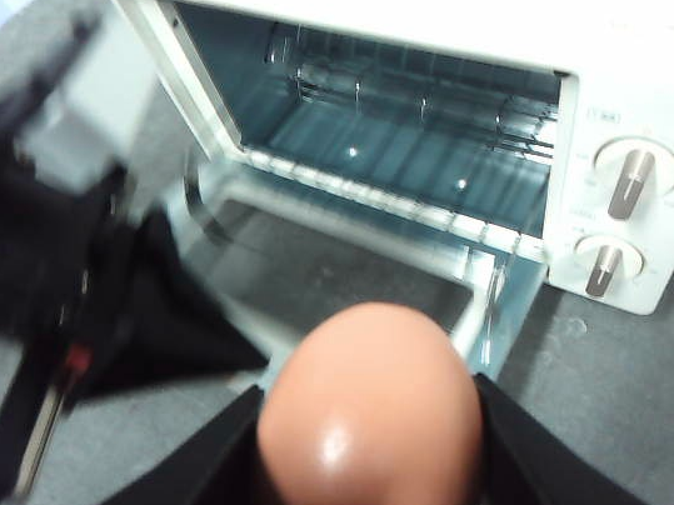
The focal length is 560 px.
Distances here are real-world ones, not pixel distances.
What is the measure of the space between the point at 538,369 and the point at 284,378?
0.307 m

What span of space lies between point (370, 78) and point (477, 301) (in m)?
0.223

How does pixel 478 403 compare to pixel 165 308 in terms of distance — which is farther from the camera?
pixel 165 308

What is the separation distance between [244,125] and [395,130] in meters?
0.127

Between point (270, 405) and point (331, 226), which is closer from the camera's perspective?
point (270, 405)

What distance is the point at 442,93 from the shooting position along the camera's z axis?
0.467 metres

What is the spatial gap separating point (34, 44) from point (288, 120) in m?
0.418

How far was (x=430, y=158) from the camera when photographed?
45.9cm

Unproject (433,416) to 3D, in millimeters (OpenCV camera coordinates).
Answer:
(15, 26, 88)

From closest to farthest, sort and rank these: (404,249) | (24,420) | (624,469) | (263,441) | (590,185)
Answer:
(263,441) < (24,420) < (590,185) < (624,469) < (404,249)

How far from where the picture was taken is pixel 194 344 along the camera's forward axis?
254 millimetres

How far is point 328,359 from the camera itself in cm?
9.5

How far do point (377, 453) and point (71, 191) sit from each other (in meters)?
0.214

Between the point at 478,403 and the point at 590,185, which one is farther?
the point at 590,185

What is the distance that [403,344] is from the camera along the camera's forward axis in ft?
0.316

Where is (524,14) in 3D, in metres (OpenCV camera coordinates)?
(0.084, -0.107, 0.252)

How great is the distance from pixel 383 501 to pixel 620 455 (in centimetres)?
30.5

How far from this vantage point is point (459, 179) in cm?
44.0

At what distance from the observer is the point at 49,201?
9.51 inches

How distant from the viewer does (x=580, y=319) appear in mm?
378

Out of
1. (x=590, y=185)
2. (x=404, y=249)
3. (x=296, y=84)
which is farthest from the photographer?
(x=296, y=84)

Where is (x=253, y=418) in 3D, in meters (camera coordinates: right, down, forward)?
(-0.015, 0.030, 0.103)

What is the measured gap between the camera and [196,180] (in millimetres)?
533
